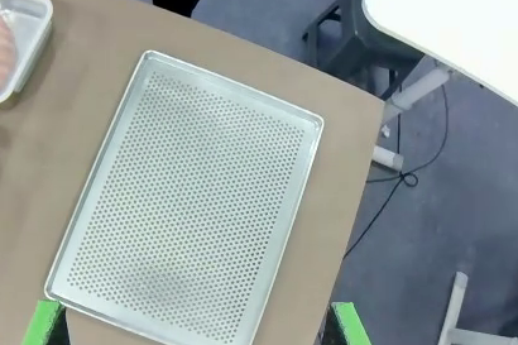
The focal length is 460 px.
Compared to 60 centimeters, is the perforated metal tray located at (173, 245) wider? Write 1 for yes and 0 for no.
0
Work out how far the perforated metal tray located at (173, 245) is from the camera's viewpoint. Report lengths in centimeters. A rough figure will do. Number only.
66
